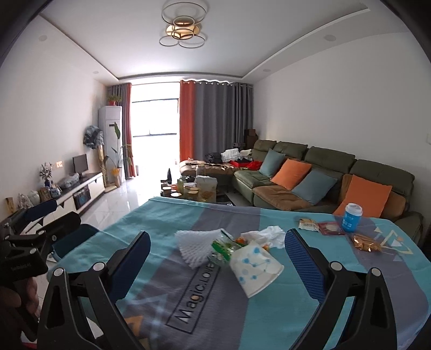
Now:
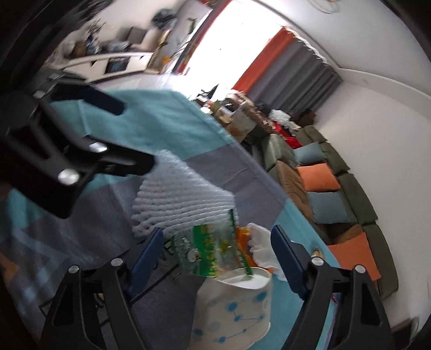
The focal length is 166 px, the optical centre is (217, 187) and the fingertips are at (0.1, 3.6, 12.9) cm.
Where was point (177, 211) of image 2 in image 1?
[202, 249]
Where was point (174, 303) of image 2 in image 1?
[228, 283]
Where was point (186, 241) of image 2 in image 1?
[213, 254]
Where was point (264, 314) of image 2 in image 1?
[268, 259]
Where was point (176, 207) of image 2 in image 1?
[201, 248]
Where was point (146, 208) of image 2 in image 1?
[189, 255]
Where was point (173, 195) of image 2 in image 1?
[196, 245]
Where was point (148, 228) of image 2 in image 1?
[195, 262]
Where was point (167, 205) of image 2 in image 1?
[197, 249]
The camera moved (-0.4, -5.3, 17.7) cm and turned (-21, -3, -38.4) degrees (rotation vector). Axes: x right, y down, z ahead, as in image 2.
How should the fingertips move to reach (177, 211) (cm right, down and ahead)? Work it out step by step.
Same point in image 1: (202, 249)
Lens distortion: small
Corrected for the turn = (202, 249) rotated by (21, 3, 38.4) degrees = (197, 171)
Parallax in y = 171 − 211 = -40 px
Pixels from centre = 171 − 187 = -16 px
Depth = (focal length × move down − pixels from centre × move ahead) ÷ parallax = (166 × (-5.3) − (-16) × 17.7) ÷ (-40) = (-879.8 − (-283.2)) ÷ (-40) = -596.6 ÷ (-40) = 14.9 cm
Right of the camera ≈ -3.7 cm
Down from the camera ≈ 2.3 cm
Offset = (right, down, depth) − fingertips = (-3.7, 2.3, 14.9) − (0.1, 3.6, 12.9) = (-3.8, -1.3, 2.0) cm
Between the fingers? no
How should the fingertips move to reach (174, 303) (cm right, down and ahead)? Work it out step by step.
Same point in image 1: (228, 283)
Lens distortion: too large to triangulate
Estimated depth ≈ 12.2 cm
Right of the camera ≈ -3.9 cm
Down from the camera ≈ 10.8 cm
Offset = (right, down, depth) − fingertips = (-3.9, 10.8, 12.2) − (0.1, 3.6, 12.9) = (-4.0, 7.2, -0.7) cm
Between the fingers? no
